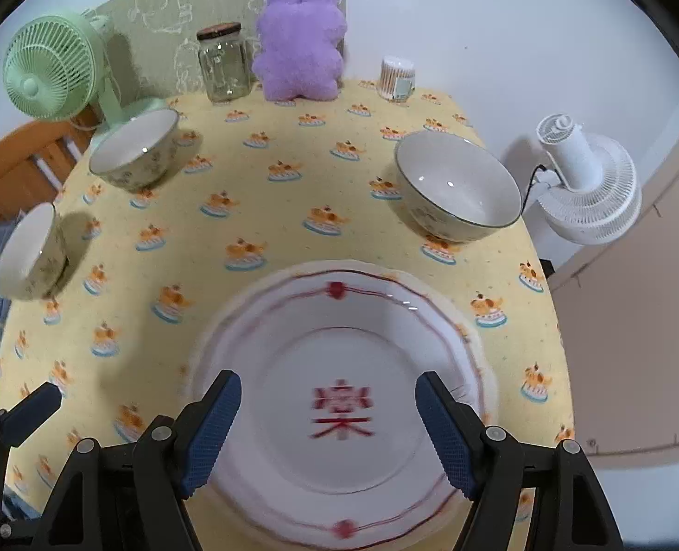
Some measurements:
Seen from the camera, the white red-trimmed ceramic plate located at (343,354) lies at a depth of 0.19 metres.
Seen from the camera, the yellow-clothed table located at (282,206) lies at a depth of 0.28 metres.
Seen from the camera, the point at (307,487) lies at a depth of 0.14 metres.
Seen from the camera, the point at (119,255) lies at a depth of 0.24 metres.
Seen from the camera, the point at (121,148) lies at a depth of 0.27 metres.
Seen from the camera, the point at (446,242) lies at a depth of 0.27 metres.
